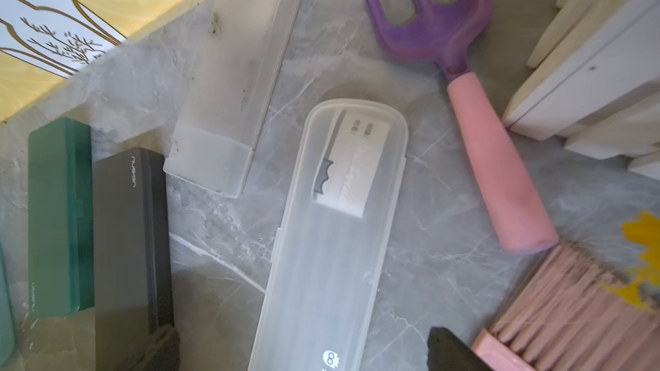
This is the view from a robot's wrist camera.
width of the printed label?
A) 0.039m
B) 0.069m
A
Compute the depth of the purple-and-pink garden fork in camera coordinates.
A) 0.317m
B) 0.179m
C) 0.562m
B
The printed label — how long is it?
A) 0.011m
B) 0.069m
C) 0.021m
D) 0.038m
B
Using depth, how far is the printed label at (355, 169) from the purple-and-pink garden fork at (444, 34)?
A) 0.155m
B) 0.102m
B
